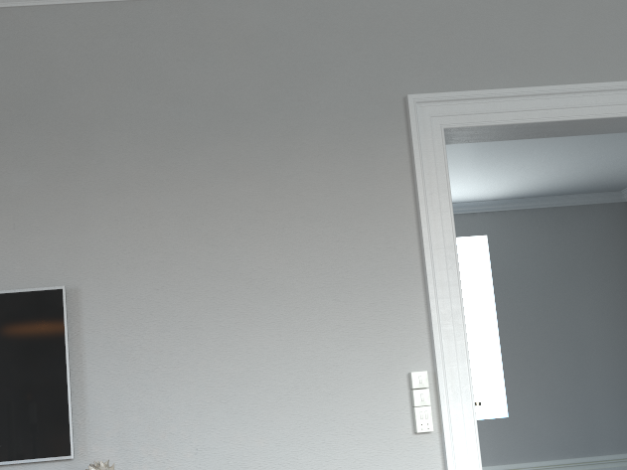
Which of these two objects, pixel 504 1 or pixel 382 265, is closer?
pixel 382 265

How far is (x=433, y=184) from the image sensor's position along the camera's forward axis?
3.32 metres

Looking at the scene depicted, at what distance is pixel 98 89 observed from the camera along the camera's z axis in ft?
10.8

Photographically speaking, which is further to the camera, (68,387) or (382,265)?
(382,265)

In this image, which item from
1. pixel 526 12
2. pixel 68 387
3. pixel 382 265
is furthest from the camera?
pixel 526 12

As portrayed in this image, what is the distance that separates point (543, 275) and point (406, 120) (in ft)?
16.9

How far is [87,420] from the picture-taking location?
307cm

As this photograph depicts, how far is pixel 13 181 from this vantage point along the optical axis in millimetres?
3206

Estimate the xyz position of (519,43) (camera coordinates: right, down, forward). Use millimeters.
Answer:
(795, -741, 3482)

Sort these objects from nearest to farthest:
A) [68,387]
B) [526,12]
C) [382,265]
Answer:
[68,387] → [382,265] → [526,12]

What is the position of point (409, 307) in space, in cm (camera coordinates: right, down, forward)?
(35, 27, 325)

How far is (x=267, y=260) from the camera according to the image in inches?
127

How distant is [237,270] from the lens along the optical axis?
3217mm

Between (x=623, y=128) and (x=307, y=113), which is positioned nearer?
(x=307, y=113)

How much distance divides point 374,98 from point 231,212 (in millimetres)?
700

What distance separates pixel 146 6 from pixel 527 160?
4.12m

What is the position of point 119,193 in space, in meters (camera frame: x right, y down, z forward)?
(-0.71, -0.15, 3.23)

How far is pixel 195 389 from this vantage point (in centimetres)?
312

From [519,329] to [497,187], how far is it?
53.6 inches

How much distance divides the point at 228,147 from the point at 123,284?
639mm

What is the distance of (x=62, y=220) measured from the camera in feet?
10.5

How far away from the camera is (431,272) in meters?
3.24

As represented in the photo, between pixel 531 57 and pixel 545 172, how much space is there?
3.92 meters
